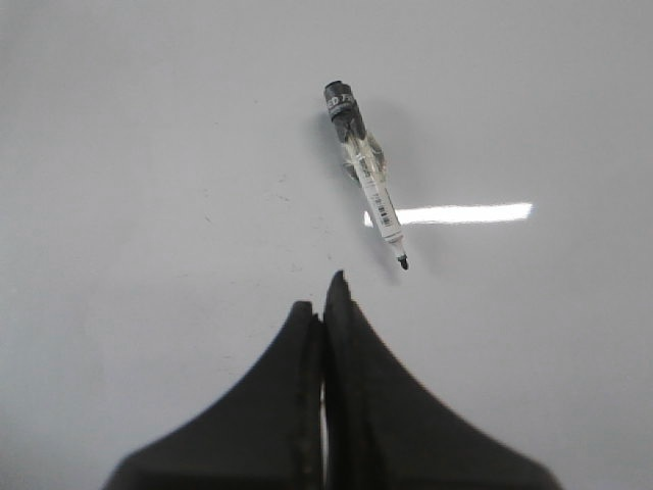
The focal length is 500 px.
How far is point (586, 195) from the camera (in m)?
0.364
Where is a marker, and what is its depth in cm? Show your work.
Position in the image: (363, 153)
Opposite edges: (327, 86), (403, 237)
Span in the image = √((403 − 327)² + (237 − 86)²) = 169 px
True span ≈ 11.5 cm
Distance from the camera = focal length × true span / span in the image = 500 × 11.5 / 169 = 34.0 cm
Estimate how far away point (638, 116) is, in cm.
36.6
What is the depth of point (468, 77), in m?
0.368
